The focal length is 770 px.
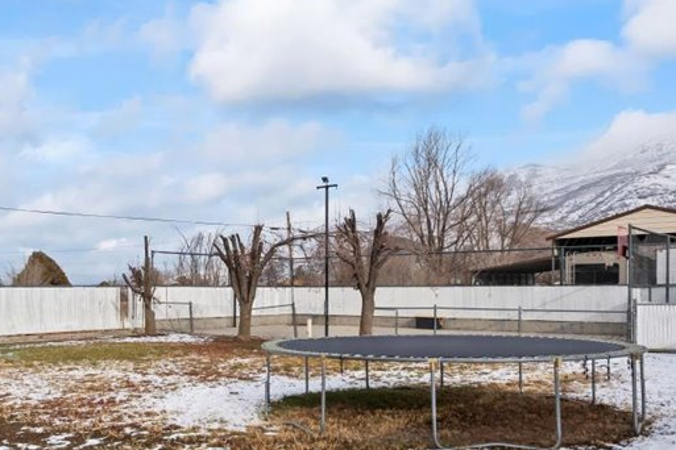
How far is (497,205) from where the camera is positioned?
47.7 m

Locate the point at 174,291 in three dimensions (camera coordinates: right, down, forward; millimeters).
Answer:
(-5854, 2390, 26912)

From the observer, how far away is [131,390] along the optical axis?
10834 mm

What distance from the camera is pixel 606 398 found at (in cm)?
1094

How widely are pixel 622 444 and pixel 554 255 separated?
90.2 feet

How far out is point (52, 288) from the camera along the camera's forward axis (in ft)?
83.2

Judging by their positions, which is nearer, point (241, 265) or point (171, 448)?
point (171, 448)

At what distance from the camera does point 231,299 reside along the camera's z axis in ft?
94.9

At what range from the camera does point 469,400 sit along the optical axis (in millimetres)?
10051

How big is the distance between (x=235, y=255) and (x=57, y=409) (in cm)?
1317

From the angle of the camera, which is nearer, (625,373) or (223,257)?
(625,373)

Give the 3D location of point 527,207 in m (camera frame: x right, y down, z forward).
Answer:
(11.46, -0.91, 51.98)

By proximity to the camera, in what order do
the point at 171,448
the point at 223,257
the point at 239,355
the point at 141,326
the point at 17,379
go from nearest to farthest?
the point at 171,448, the point at 17,379, the point at 239,355, the point at 223,257, the point at 141,326

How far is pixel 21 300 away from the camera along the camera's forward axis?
79.9 ft

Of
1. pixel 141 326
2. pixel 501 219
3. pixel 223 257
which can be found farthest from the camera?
pixel 501 219

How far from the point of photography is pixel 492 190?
4668 cm

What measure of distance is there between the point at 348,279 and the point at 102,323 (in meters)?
12.5

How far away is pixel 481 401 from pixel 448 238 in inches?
1428

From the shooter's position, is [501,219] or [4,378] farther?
[501,219]

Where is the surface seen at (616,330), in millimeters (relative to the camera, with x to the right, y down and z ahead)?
(7571, 3078, 23387)

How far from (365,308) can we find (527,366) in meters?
6.29

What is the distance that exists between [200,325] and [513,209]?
2812cm

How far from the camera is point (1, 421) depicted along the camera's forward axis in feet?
26.6
